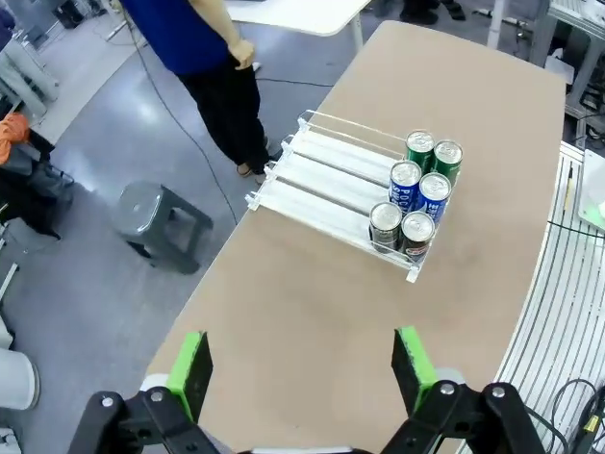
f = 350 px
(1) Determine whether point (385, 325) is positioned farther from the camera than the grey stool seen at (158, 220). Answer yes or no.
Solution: No
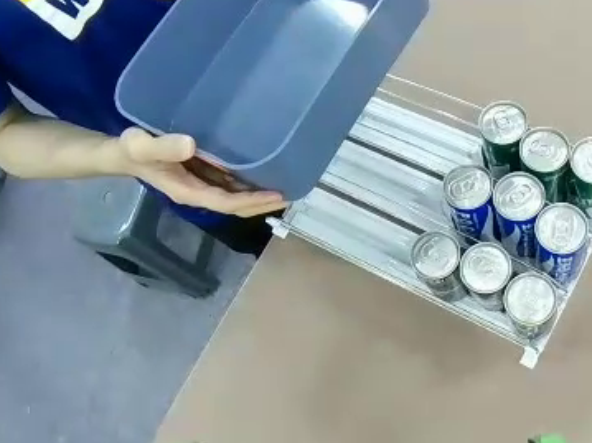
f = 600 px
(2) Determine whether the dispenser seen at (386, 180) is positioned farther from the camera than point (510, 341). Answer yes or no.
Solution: Yes
